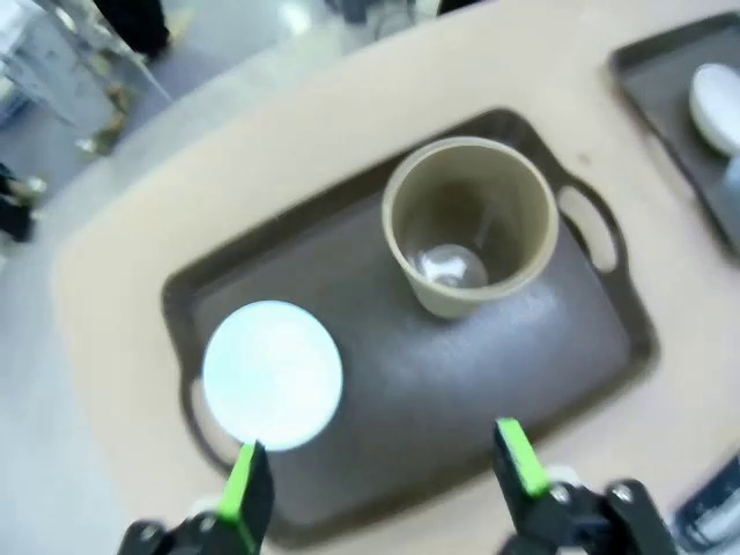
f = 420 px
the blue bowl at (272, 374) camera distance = 0.345 m
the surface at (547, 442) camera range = 0.300 m
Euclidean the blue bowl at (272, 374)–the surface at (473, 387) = 0.171 m
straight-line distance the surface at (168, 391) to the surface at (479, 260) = 0.326 m
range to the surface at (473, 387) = 0.342 m
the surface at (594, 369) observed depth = 0.330 m
